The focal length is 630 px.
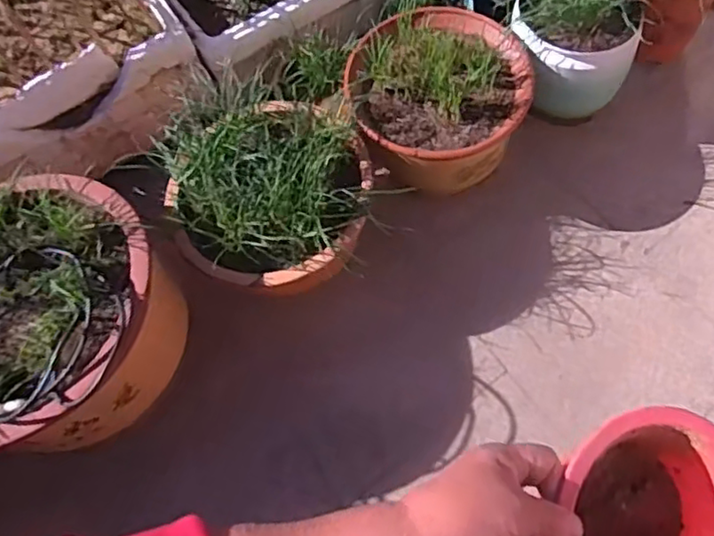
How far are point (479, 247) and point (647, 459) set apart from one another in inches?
36.63

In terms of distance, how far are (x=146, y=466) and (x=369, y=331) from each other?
18.56 inches

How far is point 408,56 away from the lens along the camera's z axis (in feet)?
4.148

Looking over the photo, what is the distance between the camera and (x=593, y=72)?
50.12 inches

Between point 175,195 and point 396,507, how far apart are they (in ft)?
3.169

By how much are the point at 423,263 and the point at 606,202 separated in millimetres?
478

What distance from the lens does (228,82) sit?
121.3cm

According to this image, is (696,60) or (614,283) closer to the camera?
(614,283)

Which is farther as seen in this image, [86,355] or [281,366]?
[281,366]

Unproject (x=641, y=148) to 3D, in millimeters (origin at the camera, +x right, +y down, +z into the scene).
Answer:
(758, -315, 1568)

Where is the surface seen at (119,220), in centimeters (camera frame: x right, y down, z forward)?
(-40.5, -9.2, 115.1)

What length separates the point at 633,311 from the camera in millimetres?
1330

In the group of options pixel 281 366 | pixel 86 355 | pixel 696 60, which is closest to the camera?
pixel 86 355

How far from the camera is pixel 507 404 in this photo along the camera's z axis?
129.5 centimetres

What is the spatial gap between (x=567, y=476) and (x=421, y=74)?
3.181ft

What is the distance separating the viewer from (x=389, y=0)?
4.769ft

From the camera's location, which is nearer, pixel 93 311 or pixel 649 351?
pixel 93 311

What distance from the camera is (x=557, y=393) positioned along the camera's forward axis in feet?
4.256

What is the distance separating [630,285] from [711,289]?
17.5cm

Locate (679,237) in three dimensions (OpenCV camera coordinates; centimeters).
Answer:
(74.3, -6.8, 137.8)

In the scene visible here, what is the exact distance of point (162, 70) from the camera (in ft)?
4.577

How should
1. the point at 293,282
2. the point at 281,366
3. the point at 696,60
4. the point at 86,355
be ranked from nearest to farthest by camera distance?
the point at 86,355 < the point at 293,282 < the point at 281,366 < the point at 696,60

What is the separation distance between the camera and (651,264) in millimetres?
1361
